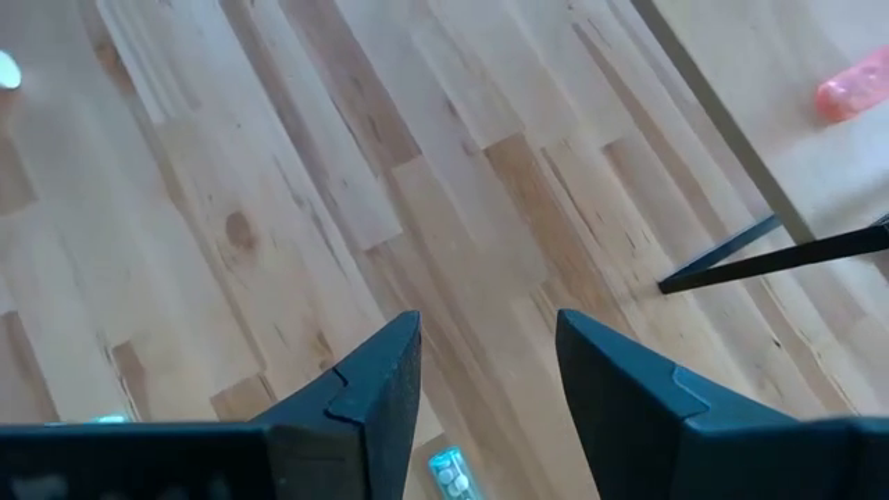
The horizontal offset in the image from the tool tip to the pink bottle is one hundred ninety millimetres to the right.
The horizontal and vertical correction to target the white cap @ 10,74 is three hundred forty-seven millimetres to the left and sixty-two millimetres up.
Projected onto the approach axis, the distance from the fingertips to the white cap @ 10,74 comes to two hundred sixty-eight millimetres.
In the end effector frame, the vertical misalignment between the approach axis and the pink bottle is fifty-two millimetres up.
